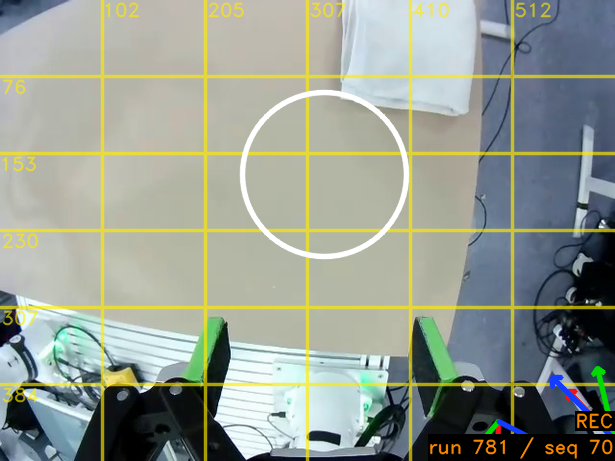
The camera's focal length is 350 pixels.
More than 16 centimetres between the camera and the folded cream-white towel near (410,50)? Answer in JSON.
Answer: {"value": true}
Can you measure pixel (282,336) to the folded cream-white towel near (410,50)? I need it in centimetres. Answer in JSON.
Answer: {"value_cm": 44.2}
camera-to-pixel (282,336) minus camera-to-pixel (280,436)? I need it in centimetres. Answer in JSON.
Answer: {"value_cm": -24.0}
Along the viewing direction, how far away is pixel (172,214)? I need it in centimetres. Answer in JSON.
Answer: {"value_cm": 49.3}
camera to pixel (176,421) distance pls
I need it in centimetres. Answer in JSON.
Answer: {"value_cm": 8.1}
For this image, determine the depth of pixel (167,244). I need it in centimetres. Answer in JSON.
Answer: {"value_cm": 50.7}
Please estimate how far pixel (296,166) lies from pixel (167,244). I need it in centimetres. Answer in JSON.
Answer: {"value_cm": 23.2}
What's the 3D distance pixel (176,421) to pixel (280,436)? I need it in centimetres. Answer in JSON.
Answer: {"value_cm": 81.5}
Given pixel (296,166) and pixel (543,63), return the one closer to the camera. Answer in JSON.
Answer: {"value": "pixel (296,166)"}
